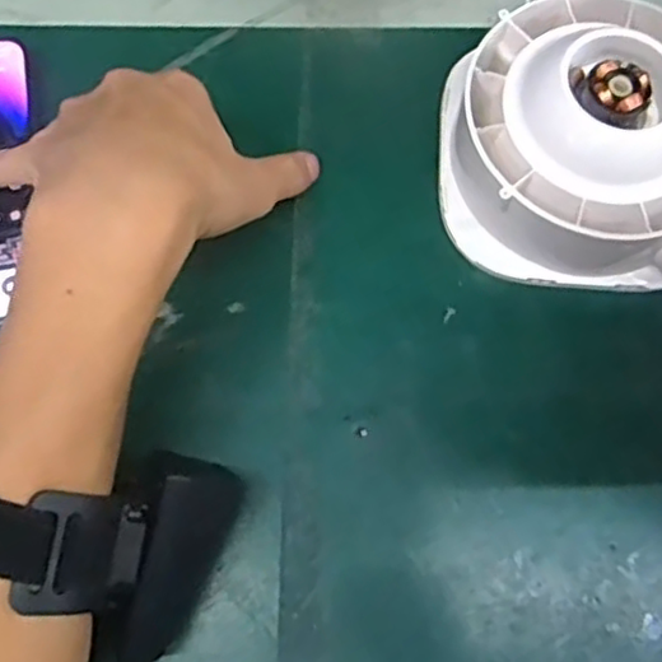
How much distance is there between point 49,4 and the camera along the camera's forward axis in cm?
41.5

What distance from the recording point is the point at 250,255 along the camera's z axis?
376mm

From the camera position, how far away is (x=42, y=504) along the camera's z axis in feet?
0.821

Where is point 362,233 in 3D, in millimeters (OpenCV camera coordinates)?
(15, -48, 377)

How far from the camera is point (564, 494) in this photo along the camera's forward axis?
34.3 centimetres

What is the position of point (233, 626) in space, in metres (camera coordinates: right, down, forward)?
(-0.038, 0.116, 0.326)

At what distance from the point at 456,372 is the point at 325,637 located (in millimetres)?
123

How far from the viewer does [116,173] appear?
266 mm

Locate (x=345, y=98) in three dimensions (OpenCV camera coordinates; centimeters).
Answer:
(0.8, -12.0, 39.8)

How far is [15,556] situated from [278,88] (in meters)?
0.254

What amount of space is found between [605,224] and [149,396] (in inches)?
8.36

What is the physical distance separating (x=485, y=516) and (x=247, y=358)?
125 mm

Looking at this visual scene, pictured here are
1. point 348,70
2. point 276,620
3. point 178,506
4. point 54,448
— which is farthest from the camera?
point 348,70

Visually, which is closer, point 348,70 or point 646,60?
point 646,60

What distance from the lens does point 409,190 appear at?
382 mm

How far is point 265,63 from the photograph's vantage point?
1.329ft

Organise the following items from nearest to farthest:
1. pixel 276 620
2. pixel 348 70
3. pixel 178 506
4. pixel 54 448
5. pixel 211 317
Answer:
pixel 54 448 → pixel 178 506 → pixel 276 620 → pixel 211 317 → pixel 348 70

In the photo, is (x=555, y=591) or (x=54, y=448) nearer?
(x=54, y=448)

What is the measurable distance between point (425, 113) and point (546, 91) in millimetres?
76

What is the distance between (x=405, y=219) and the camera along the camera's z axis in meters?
0.378

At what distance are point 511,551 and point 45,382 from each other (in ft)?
0.654

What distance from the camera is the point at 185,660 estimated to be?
12.66 inches
